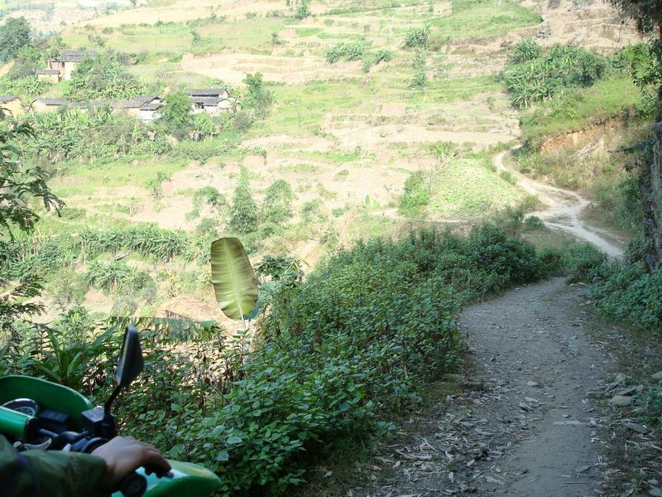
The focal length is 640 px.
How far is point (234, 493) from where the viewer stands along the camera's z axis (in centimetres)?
312

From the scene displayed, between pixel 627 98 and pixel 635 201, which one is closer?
pixel 635 201

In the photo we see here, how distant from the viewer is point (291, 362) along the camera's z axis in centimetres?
431

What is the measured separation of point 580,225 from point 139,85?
4312 centimetres

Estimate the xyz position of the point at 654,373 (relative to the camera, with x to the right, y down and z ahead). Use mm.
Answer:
(2725, 1057, 5363)

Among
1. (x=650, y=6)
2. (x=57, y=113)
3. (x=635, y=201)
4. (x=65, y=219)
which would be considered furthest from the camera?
(x=57, y=113)

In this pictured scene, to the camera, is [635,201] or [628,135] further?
[628,135]

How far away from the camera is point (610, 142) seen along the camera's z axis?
2503 centimetres

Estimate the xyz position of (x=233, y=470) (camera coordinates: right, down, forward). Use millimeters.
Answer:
(-471, 1077, 3082)

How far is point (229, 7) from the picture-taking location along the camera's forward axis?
74.8 m

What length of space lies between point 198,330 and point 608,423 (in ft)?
11.7

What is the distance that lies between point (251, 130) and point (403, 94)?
37.1ft

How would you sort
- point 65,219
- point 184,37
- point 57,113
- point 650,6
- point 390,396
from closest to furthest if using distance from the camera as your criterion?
1. point 390,396
2. point 650,6
3. point 65,219
4. point 57,113
5. point 184,37

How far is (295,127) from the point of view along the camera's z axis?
42188mm

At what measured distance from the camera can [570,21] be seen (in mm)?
48625

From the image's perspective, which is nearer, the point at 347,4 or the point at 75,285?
the point at 75,285

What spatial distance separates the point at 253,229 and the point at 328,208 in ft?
13.5

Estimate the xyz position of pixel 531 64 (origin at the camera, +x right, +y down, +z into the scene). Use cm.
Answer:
(1292, -1185, 4094)

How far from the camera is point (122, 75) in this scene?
5503cm

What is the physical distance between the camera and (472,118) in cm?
3831

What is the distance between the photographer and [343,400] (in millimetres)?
3814

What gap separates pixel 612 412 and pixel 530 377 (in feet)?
4.06

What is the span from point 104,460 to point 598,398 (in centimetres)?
431
